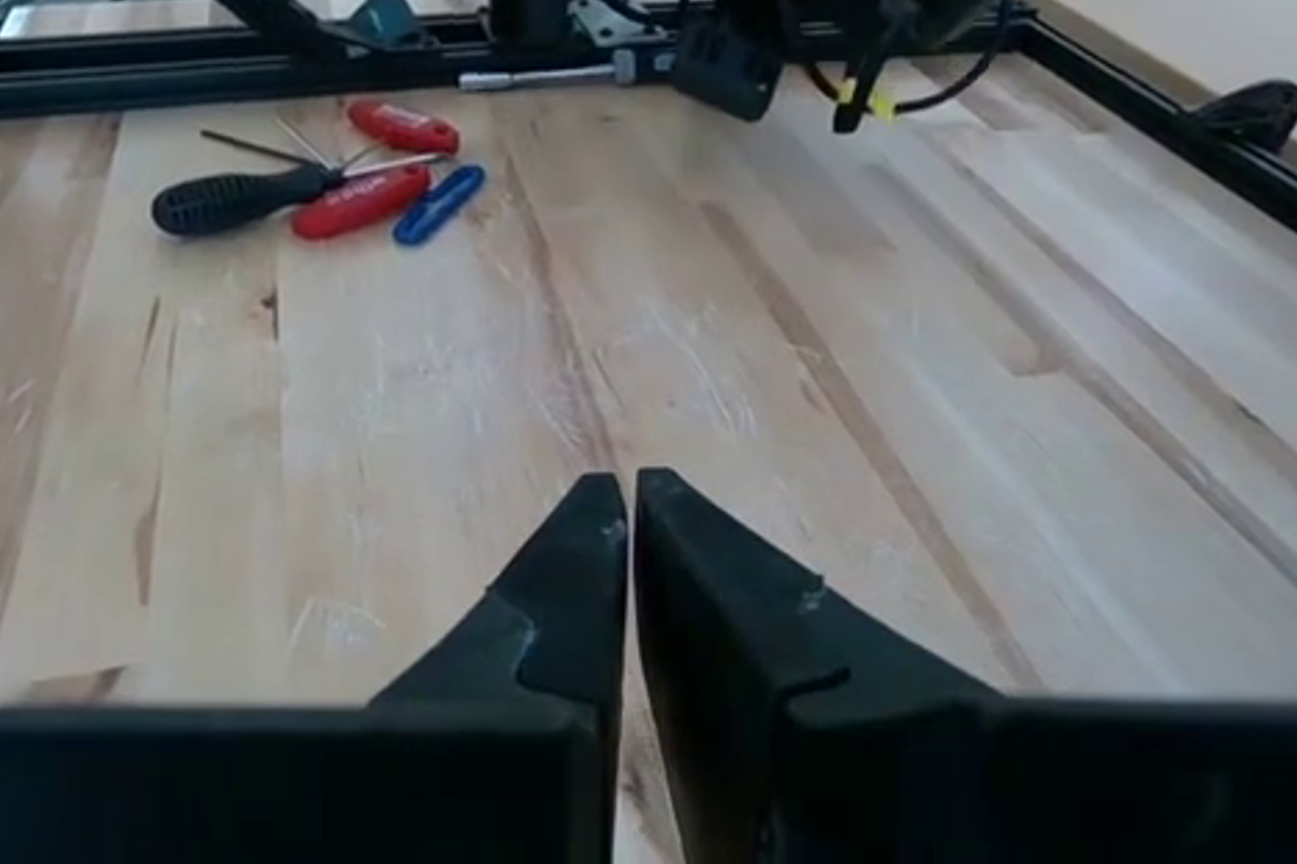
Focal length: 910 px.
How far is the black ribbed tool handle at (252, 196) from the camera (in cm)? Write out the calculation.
Actual span ≈ 9.1 cm
Opposite edges: (153, 216), (338, 179)
Span in the image = sqrt((338 - 153)^2 + (216 - 179)^2) = 189 px
Distance = focal length * actual span / span in the image = 910 * 9.1 / 189 = 43.8 cm
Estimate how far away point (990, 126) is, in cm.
56.3
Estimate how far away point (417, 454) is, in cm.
34.4
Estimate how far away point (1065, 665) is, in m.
0.285
